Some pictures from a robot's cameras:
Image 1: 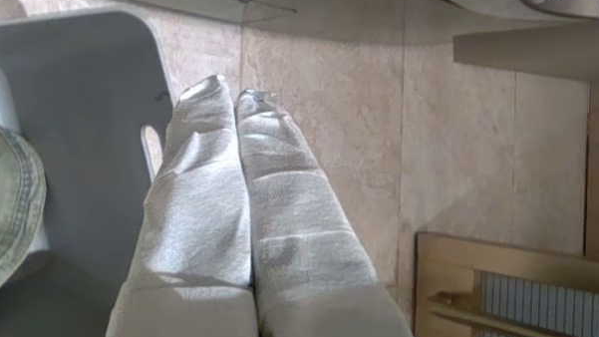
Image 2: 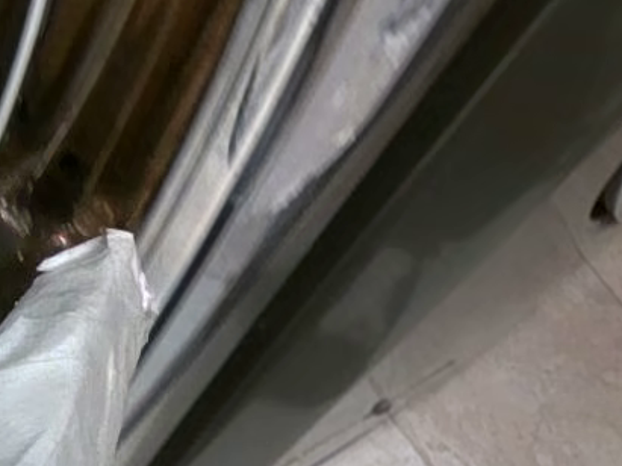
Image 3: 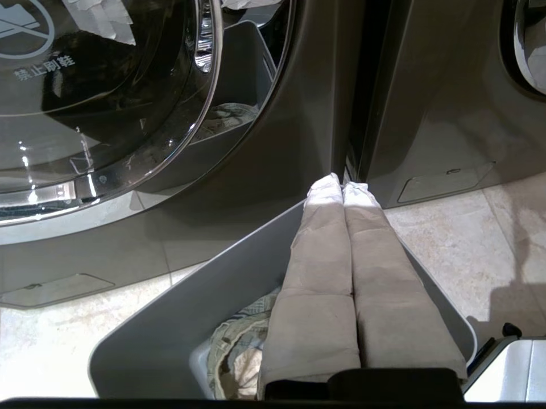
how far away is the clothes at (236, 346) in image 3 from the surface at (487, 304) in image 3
About 18.5in, straight-line.
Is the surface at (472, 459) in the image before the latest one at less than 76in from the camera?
yep
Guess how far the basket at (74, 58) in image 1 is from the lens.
About 19.8in.
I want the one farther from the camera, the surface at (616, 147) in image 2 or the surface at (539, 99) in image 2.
The surface at (616, 147) in image 2 is farther.
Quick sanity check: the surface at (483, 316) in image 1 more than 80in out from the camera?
nope
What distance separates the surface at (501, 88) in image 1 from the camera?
Roughly 51.3in from the viewpoint.
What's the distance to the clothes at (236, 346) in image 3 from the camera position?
The clothes at (236, 346) in image 3 sits about 24.9in away.
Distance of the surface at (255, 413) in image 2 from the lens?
Estimated at 18.8in.
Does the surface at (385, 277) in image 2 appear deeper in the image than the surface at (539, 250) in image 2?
nope
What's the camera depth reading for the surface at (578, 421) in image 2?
Depth: 35.7in.
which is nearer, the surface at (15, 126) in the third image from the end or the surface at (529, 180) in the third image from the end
The surface at (15, 126) in the third image from the end.
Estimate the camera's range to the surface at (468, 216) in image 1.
Its depth is about 48.8in.
